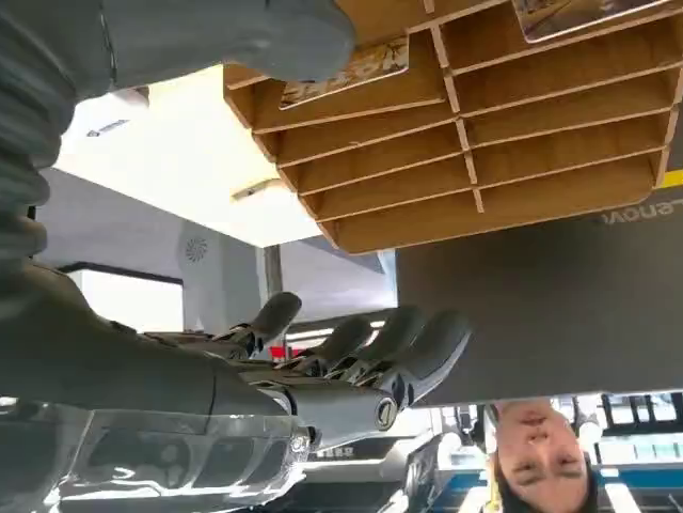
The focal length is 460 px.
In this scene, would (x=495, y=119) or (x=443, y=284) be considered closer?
(x=495, y=119)

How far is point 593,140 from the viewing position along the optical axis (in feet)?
0.83

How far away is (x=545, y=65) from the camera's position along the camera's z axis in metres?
0.22

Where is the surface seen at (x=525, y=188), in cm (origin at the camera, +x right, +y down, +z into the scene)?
(11.4, -4.2, 28.2)

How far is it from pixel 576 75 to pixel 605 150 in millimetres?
56

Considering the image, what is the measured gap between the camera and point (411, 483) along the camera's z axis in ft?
14.57

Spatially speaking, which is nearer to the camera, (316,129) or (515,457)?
(316,129)

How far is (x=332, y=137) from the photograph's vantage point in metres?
0.25

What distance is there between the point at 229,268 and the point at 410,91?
4.446 ft

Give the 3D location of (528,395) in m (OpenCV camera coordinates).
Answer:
(0.122, 0.091, 0.294)

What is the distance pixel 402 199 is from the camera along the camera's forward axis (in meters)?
0.28

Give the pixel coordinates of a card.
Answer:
[354, 66]

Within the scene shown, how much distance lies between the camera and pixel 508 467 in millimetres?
784

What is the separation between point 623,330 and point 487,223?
0.380 ft

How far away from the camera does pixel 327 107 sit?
0.771ft

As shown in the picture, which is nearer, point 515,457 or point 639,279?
point 639,279

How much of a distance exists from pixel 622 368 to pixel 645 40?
0.626 feet

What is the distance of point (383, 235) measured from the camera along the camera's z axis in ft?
1.00
